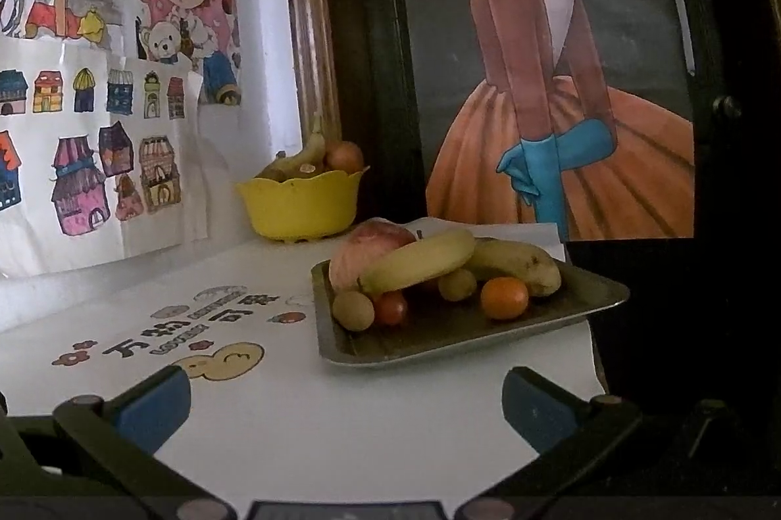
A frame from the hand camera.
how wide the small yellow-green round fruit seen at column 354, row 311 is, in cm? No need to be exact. 3 centimeters
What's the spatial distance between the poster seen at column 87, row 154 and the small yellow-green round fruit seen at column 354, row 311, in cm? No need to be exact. 39 centimeters
